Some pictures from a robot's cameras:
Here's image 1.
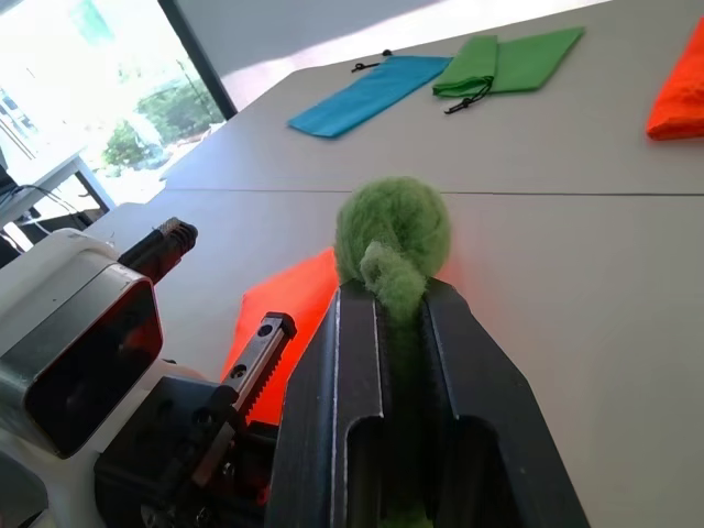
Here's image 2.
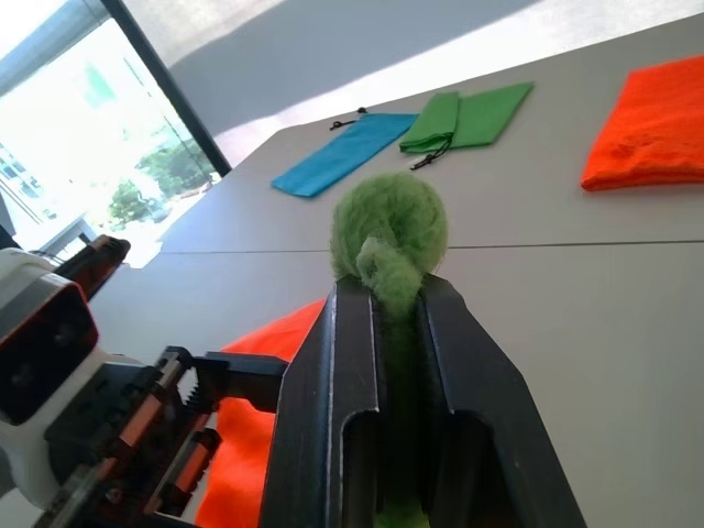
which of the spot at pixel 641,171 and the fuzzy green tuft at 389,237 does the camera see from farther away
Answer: spot at pixel 641,171
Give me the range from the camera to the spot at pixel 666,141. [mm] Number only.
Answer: 303
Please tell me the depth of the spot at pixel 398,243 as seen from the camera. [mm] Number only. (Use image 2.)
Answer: 87
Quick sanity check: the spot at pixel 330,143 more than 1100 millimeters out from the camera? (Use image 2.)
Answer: Nope
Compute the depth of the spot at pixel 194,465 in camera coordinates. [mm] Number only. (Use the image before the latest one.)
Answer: 122
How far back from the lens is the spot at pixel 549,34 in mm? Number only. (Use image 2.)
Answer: 717
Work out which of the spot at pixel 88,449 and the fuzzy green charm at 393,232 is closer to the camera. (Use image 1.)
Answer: fuzzy green charm at 393,232
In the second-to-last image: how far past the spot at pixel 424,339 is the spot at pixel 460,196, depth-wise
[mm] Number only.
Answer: 256
